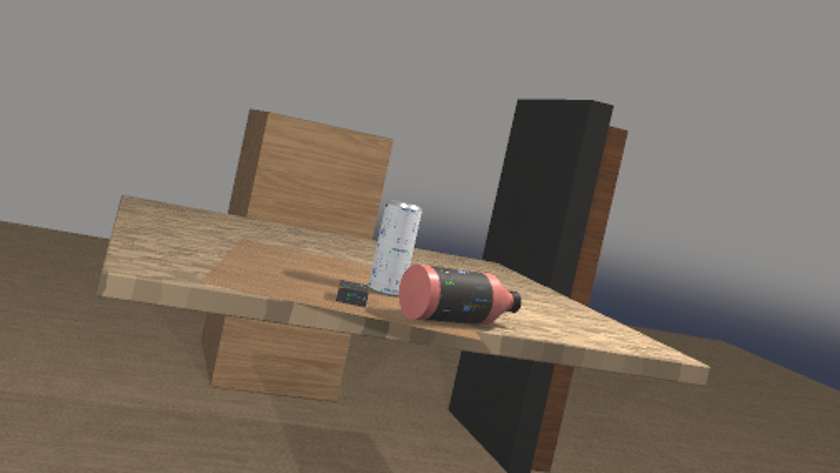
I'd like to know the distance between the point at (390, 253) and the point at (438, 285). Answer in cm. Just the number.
15

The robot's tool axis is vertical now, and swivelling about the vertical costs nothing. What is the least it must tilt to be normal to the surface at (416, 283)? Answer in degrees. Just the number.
90

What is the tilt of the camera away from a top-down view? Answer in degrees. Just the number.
84

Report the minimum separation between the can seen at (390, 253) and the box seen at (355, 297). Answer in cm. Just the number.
6

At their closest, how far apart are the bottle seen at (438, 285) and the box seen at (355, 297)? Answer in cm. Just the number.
4

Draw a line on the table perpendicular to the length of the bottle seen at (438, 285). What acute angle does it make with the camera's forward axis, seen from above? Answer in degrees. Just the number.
35

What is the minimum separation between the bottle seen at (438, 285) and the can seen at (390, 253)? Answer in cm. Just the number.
8

